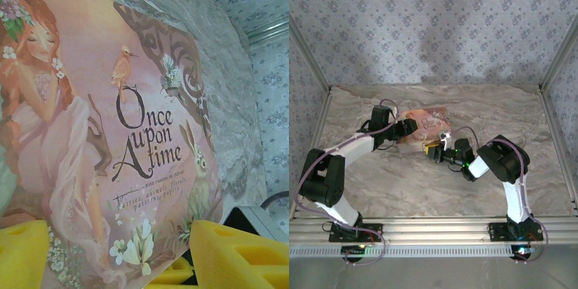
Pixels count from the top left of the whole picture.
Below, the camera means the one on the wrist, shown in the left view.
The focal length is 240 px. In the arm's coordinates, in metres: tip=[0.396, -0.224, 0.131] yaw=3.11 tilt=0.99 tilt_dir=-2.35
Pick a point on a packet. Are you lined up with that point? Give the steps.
Packet: pixel (100, 120)
Going straight down, the gripper lands at: (70, 224)
Gap right in the image ≈ 0.014 m
Gap up in the image ≈ 0.054 m
Image right, in the arm's axes = (cos(yaw), sin(yaw)) = (cos(3.11), sin(3.11)) = (-1.000, 0.032)
Image up, in the arm's axes = (-sin(yaw), cos(yaw)) = (-0.032, -1.000)
Move = gap right × image right + gap up × image up = 0.014 × (-1.000, 0.032) + 0.054 × (-0.032, -1.000) = (-0.016, -0.054) m
Goal = tip + move = (0.396, -0.224) + (-0.016, -0.054) = (0.380, -0.278) m
Length of the move = √((-0.016)² + (-0.054)²) = 0.056 m
Lined up (within 0.02 m)? 0.056 ≥ 0.02, so no
